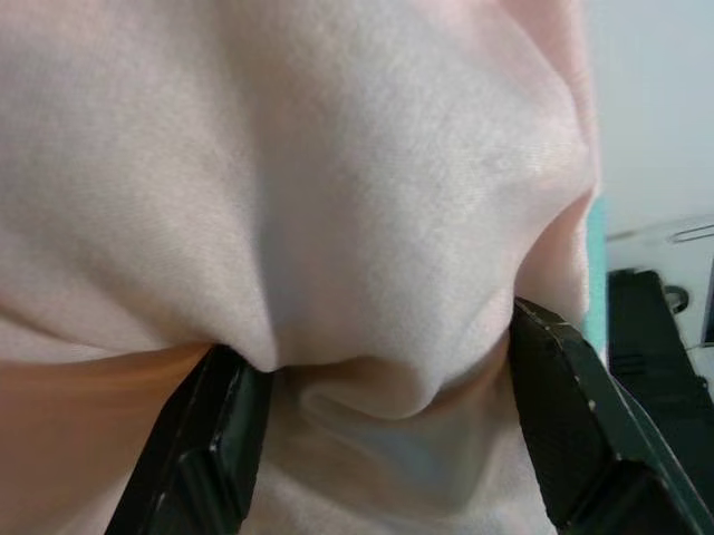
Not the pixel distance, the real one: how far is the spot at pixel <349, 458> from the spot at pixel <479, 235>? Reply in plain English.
The straight-line distance between the spot at pixel <349, 458> and the spot at pixel <479, 235> is 5.9 cm.
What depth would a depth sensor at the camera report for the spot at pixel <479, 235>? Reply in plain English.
Relative to the camera, the spot at pixel <479, 235> sits at a depth of 6.4 cm.
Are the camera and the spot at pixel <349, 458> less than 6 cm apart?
No
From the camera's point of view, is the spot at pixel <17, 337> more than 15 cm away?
No
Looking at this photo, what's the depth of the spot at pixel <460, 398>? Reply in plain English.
The camera sees the spot at pixel <460, 398> at a depth of 9.0 cm.
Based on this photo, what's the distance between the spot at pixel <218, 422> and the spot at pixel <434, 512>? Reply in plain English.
Measured in 3D, the distance from the spot at pixel <218, 422> to the spot at pixel <434, 512> is 5.5 cm.
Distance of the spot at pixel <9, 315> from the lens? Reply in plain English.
The image puts the spot at pixel <9, 315> at a depth of 7.1 cm.
